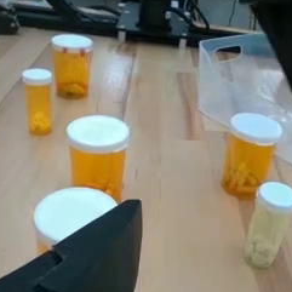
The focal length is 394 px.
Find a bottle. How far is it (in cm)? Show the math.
Position in the image: (251, 154)
Edges: (246, 196), (257, 115)
Size in the image = √((257 - 246)² + (196 - 115)²) = 82 px
Real size ≈ 7.5 cm
Distance from the camera = focal length · real size / size in the image = 394 · 7.5 / 82 = 36.0 cm
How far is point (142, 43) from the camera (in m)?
0.702
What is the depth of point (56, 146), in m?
0.395
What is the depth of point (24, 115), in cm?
43.6
